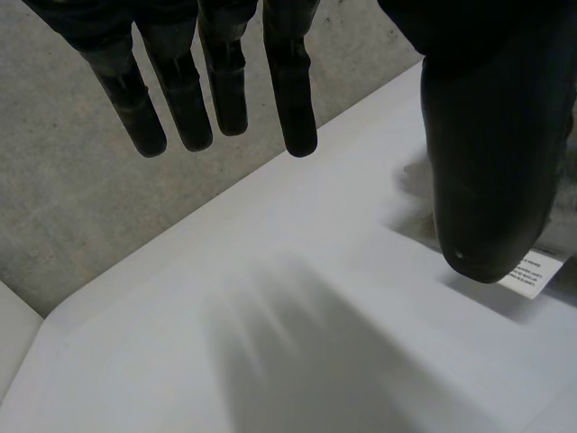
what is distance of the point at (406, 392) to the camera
approx. 176 mm
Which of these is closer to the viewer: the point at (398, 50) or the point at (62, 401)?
the point at (62, 401)
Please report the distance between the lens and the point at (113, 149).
approx. 539 mm
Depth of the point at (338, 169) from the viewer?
approx. 453 mm
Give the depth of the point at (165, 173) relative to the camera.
approx. 576 mm
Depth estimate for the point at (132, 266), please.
approx. 524 mm
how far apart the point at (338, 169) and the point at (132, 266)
approx. 333 mm
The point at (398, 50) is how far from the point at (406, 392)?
approx. 671 mm
